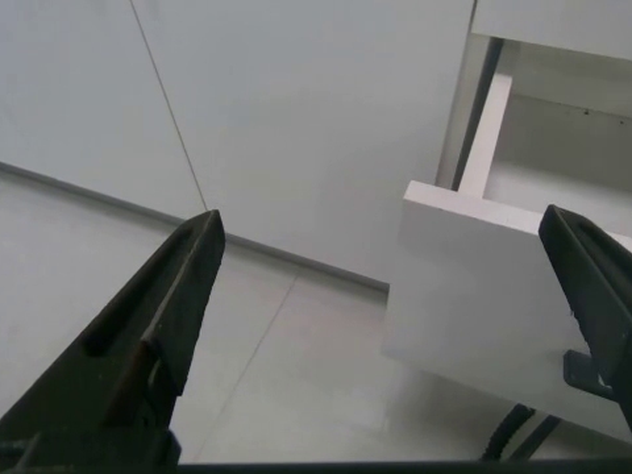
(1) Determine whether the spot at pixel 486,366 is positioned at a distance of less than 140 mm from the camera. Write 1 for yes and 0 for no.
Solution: 0
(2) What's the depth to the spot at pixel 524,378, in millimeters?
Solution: About 341 mm
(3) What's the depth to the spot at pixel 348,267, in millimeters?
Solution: About 728 mm
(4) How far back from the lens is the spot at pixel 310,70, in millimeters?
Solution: About 488 mm
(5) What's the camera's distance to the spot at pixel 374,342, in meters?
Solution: About 0.750 m
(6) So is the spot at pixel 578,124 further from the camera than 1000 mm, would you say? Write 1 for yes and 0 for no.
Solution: 0
